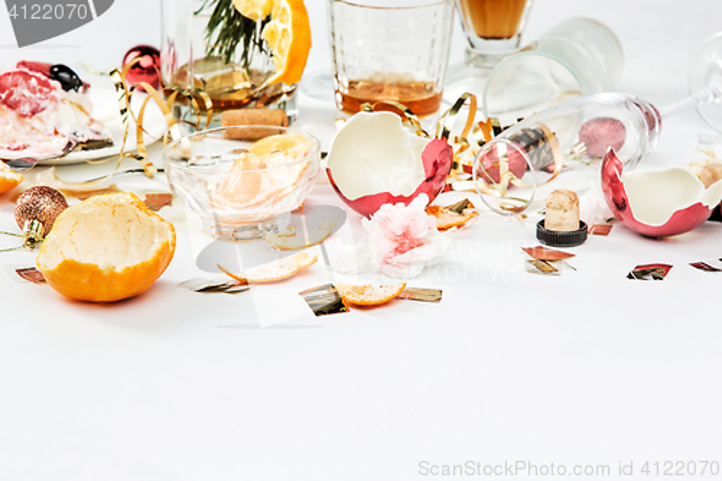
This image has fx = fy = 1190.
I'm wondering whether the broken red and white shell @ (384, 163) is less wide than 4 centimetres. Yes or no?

no

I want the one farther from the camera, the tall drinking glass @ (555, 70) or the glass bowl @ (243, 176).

the tall drinking glass

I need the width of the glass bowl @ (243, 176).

about 8.6 centimetres

